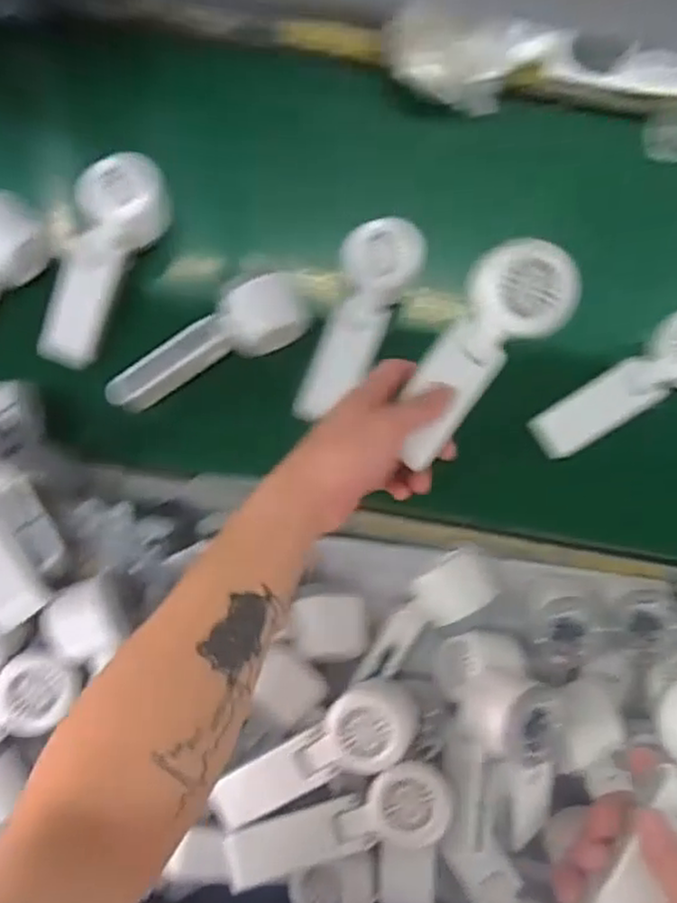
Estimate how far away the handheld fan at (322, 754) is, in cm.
53.0
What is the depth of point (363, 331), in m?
0.579
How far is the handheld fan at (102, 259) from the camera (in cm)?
60.6
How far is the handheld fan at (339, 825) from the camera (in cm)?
52.3
